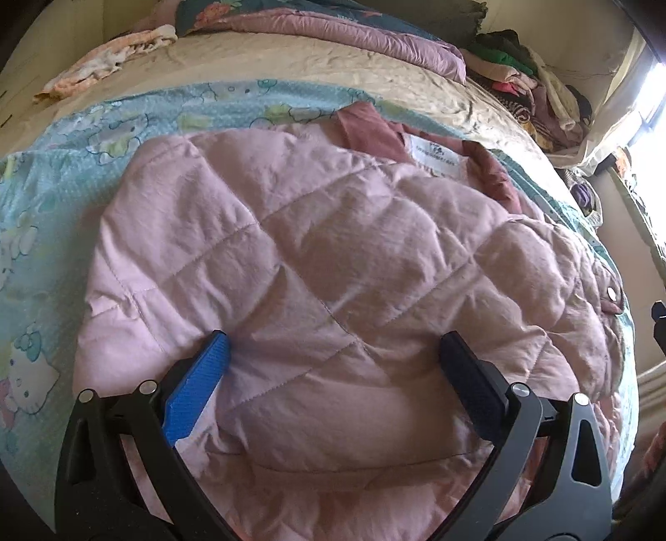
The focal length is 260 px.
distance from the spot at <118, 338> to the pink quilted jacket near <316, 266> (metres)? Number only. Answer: 0.084
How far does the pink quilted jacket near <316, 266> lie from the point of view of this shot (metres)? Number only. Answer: 0.099
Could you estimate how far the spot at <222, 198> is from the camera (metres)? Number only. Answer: 0.104
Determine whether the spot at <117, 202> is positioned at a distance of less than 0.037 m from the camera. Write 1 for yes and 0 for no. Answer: 0
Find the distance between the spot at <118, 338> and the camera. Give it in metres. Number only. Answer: 0.068
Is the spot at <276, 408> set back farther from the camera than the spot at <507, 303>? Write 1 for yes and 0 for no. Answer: 0
